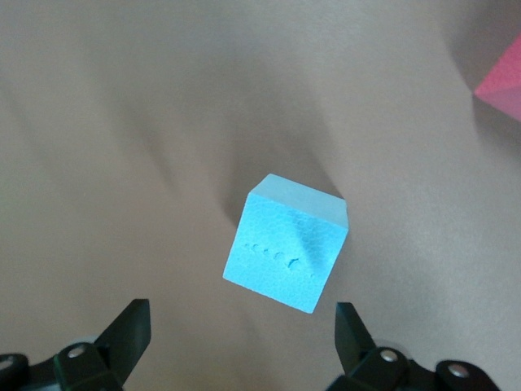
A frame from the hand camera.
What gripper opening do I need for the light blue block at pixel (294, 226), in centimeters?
5.9 cm or so.
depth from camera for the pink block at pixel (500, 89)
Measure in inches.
Depth: 6.4 in.
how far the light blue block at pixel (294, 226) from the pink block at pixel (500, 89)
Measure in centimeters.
Straight line: 12.9 cm.
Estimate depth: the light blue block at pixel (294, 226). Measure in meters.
It's 0.178 m away.
